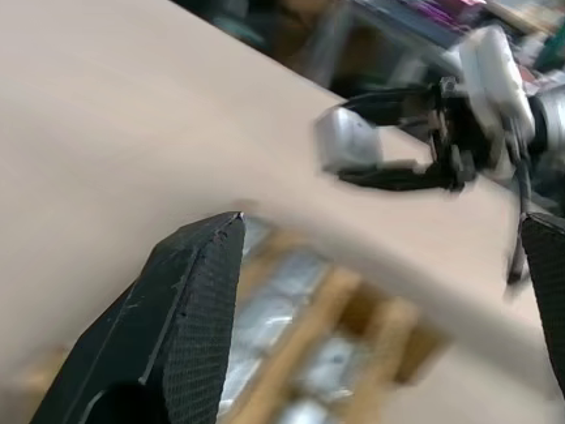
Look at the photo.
[request] If you stretched a string from the surface at (252,206) straight to the surface at (285,365), how long would it be? Answer in cm.
[reply] ~18.5 cm
[request] If you stretched a string from the surface at (154,359) straight to the surface at (479,41), how long would it be? Answer in cm.
[reply] ~29.2 cm
[request] If you stretched a string from the surface at (403,167) straight to the surface at (206,296), how long would it be? Answer in cm.
[reply] ~27.7 cm
[request] What distance is the surface at (252,206) from the camera at? Answer in cm.
[reply] ~41.6 cm
